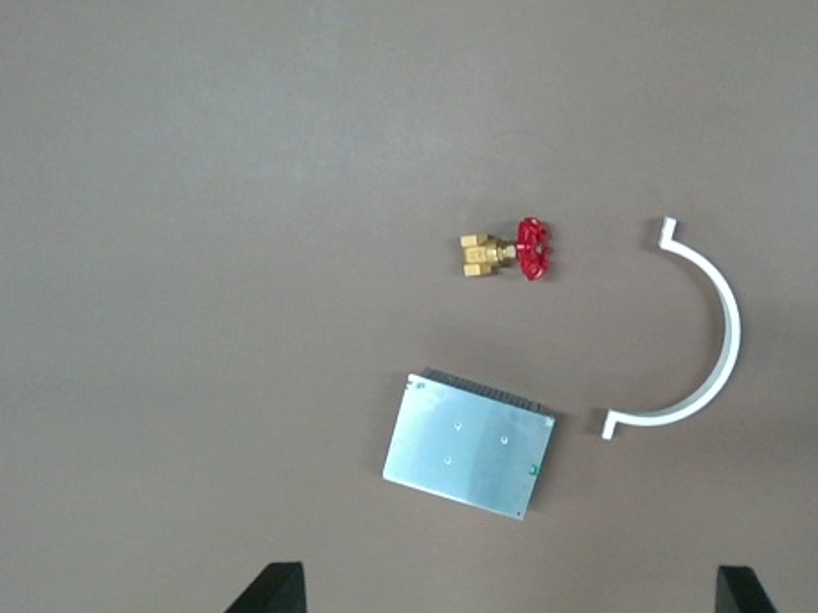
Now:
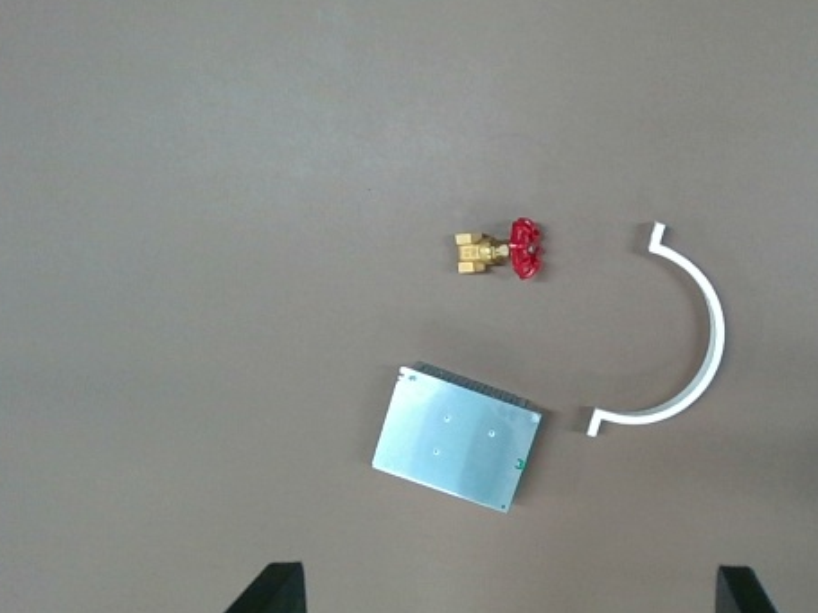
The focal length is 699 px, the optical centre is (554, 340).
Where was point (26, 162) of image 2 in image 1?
[14, 175]
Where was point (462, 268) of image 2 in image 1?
[469, 271]
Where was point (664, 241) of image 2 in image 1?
[675, 237]
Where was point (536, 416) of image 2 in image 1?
[549, 420]
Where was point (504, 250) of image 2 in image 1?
[511, 252]
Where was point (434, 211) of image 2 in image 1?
[437, 212]
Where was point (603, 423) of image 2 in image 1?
[617, 425]
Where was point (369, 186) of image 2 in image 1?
[369, 188]
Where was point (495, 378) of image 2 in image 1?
[505, 382]
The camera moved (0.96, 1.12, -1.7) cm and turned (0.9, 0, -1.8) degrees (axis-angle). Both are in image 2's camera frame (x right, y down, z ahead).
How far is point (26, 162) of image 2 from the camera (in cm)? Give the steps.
In image 1: (14, 175)
Lens distortion: small
Corrected for the turn = (14, 175) rotated by (-0.9, 0, 1.8) degrees = (21, 170)
Disparity in y = 170 - 162 = 8 px, too small to triangulate
Depth ≈ 63.2 cm
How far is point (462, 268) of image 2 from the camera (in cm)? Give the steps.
In image 1: (469, 271)
Lens distortion: small
Corrected for the turn = (469, 271) rotated by (-0.9, 0, 1.8) degrees = (471, 279)
Disparity in y = 279 - 268 = 11 px
Pixels from centre = 279 - 340 = -61 px
Depth = (focal length * move down - pixels from centre * move ahead) / disparity = (699 * 1.12 - (-61) * (-1.7)) / 11 = (782.88 - 103.7) / 11 = 679.18 / 11 = 61.7 cm
